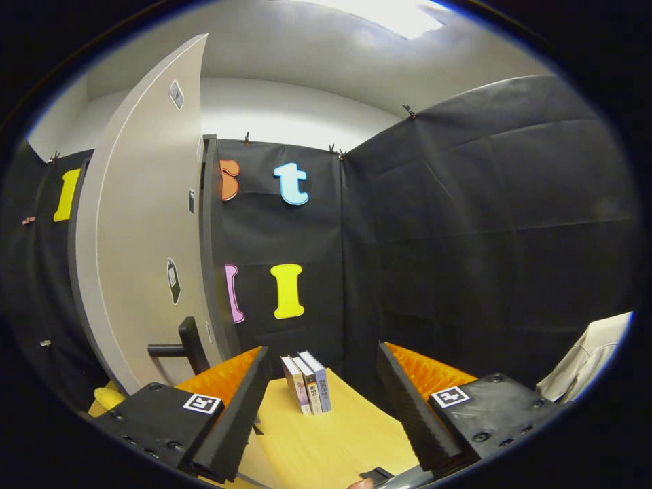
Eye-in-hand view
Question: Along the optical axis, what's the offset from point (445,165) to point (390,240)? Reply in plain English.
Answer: Seen from the camera, point (390,240) lies further off than point (445,165) by about 271 mm.

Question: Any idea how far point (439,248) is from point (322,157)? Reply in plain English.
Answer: Point (439,248) and point (322,157) are 927 mm apart.

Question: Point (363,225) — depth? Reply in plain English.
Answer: Point (363,225) is at a depth of 1076 mm.

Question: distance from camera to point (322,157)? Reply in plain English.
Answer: The distance between the lens and point (322,157) is 1236 mm.

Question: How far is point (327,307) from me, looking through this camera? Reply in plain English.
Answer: The camera is separated from point (327,307) by 1112 mm.

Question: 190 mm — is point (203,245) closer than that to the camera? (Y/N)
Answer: N

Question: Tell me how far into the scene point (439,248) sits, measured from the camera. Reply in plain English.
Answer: In this image, the depth of point (439,248) is roughly 686 mm.

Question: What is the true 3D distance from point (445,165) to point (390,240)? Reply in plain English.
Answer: The direct distance between point (445,165) and point (390,240) works out to 430 mm.

